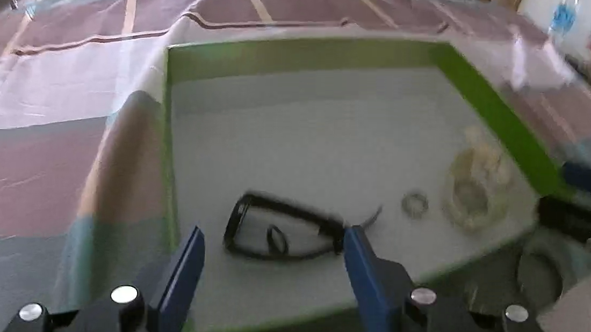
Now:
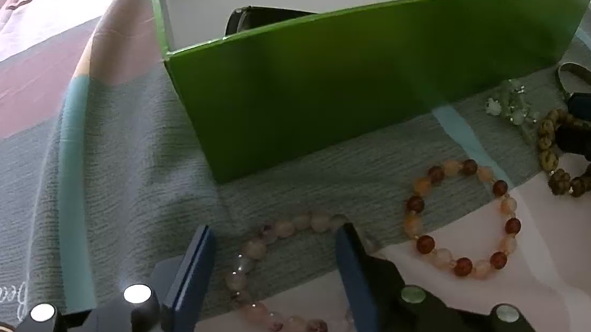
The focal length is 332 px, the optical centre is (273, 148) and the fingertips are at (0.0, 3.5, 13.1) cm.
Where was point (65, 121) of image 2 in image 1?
[75, 266]
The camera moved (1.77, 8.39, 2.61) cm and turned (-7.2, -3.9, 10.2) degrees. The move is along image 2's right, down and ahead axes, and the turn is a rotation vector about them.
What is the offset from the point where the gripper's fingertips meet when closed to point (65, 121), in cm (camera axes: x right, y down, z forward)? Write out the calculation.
Same point in image 1: (75, 266)
Lens distortion: too large to triangulate
Estimated depth ~ 15.4 cm
Right of the camera ~ -11.3 cm
Down from the camera ~ -1.4 cm
From the fingertips = (right, down, depth) - fingertips = (-11.3, -1.4, 15.4) - (0.0, 3.5, 13.1) = (-11.3, -4.9, 2.3) cm
If I closed now, would that point be between the fingertips? no
